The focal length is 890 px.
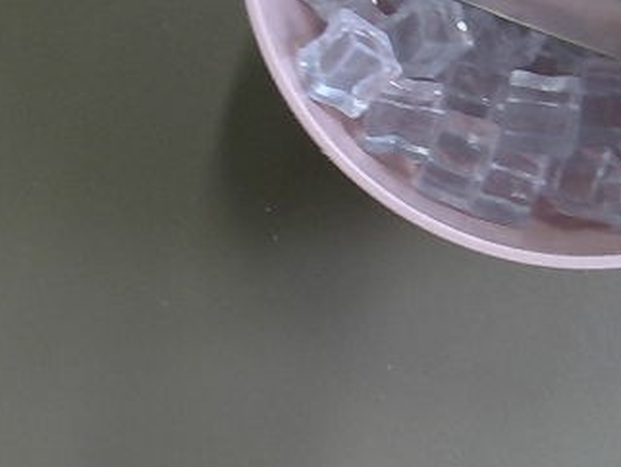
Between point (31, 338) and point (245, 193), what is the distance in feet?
0.328

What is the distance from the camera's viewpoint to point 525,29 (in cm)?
29.1

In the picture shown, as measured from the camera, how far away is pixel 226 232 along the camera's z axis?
0.353m

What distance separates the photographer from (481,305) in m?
0.344

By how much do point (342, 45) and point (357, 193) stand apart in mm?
84

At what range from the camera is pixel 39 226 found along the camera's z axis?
0.359 meters

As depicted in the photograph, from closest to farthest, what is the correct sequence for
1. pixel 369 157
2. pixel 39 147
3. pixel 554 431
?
pixel 369 157 < pixel 554 431 < pixel 39 147

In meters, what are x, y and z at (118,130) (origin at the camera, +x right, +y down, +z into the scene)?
(-0.075, -0.040, 0.360)

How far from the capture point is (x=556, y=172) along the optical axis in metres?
0.291

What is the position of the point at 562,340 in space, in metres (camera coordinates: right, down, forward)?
(0.098, 0.042, 0.340)

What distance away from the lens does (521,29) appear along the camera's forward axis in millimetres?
291

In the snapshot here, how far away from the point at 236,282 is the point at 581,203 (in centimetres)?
13.7

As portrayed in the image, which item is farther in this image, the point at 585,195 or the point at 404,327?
the point at 404,327

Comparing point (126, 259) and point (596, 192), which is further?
point (126, 259)

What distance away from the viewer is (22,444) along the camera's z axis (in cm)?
35.3

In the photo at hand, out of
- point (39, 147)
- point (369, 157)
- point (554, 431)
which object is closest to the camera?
point (369, 157)

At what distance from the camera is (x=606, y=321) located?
0.339 m

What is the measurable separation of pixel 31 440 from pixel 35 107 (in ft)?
0.426

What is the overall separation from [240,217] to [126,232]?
1.76 inches

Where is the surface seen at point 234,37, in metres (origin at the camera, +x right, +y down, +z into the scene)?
(-0.030, -0.077, 0.359)

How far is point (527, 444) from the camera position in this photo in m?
0.338

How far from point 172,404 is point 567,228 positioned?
166 mm

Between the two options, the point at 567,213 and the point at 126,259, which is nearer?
the point at 567,213
